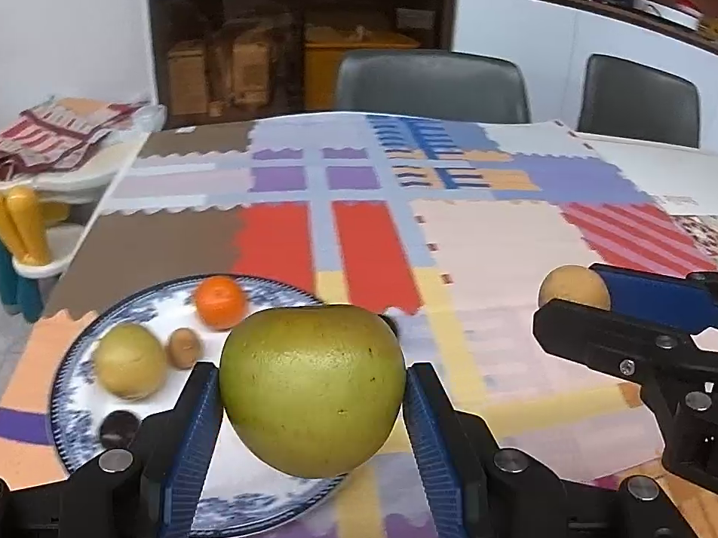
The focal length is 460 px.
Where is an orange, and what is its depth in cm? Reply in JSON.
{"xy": [219, 299], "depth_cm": 32.5}
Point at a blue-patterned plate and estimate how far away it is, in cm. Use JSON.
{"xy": [248, 496], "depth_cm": 22.7}
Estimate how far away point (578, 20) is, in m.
1.060
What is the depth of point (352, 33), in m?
1.276
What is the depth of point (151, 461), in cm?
7.7
